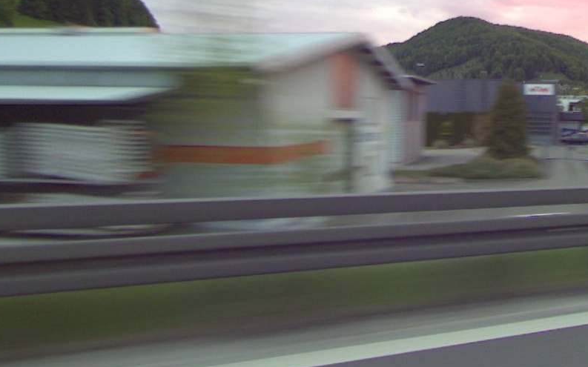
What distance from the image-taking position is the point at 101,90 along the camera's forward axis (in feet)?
79.9

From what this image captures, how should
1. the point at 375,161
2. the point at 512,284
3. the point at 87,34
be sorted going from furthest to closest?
1. the point at 375,161
2. the point at 87,34
3. the point at 512,284

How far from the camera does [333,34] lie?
33.8 m

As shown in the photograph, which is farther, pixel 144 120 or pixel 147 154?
pixel 144 120

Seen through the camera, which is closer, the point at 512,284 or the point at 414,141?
the point at 512,284

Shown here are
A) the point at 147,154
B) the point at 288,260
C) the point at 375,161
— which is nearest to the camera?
the point at 288,260

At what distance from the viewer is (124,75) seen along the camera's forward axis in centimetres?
2492

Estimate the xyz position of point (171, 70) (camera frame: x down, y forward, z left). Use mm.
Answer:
(-3494, 24241, 3786)

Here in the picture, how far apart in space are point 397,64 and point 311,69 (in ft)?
41.0

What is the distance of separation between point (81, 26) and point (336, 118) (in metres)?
14.6

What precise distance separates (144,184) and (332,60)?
1286 cm

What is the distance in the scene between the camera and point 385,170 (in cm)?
4389

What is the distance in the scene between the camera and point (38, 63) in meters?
25.8

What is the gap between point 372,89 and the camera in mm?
40464

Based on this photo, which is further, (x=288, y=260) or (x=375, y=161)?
(x=375, y=161)

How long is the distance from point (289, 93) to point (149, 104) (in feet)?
16.6

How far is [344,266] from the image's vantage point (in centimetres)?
576

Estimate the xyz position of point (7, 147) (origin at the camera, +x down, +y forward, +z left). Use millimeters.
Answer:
(-1090, 23571, 8310)

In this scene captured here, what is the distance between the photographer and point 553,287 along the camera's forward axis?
673 cm

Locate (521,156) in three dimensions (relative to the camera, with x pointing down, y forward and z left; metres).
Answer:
(-2.01, 56.49, -18.26)

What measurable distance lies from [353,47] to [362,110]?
355 centimetres

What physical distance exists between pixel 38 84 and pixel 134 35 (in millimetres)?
13037

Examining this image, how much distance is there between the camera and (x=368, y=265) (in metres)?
5.83
